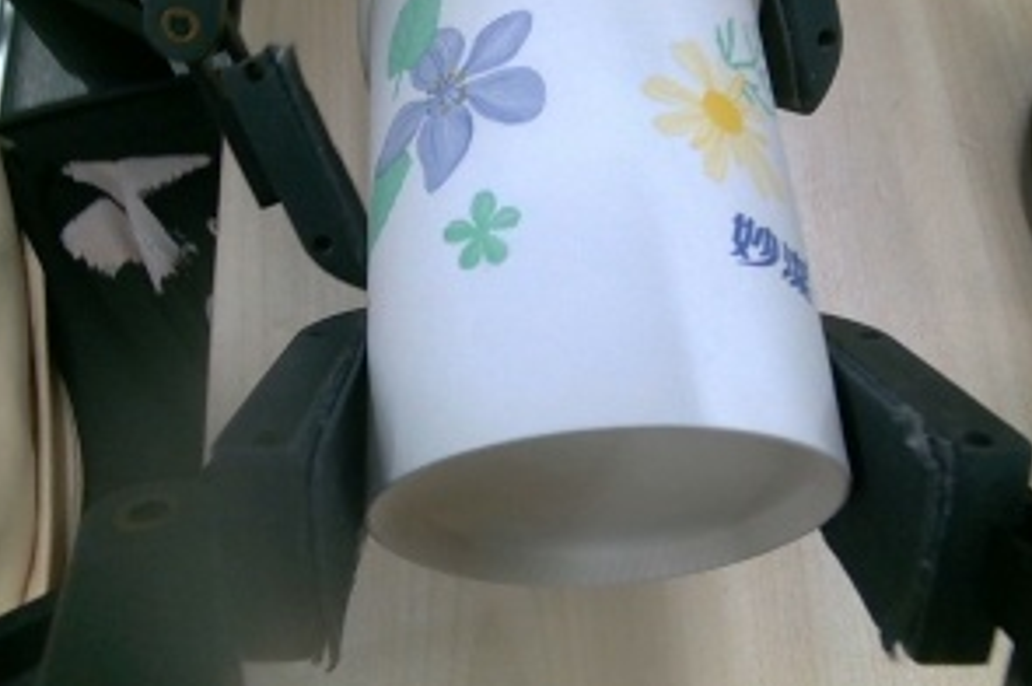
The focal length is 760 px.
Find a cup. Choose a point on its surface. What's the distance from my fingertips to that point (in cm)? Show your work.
Where the fingertips would meet: at (576, 361), depth ≈ 11.2 cm
Cup: at (582, 250), depth ≈ 6.4 cm
Forward = object depth − fingertip depth = 6.4 − 11.2 = -4.8 cm
Right of the fingertips ≈ -0.3 cm
Down from the fingertips ≈ -1.2 cm
Total distance = √(forward² + right² + down²) = √((-4.8)² + (-0.3)² + (-1.2)²) = 5.0 cm
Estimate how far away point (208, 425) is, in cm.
18.6
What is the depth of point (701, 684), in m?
0.16
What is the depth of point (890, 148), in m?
0.18
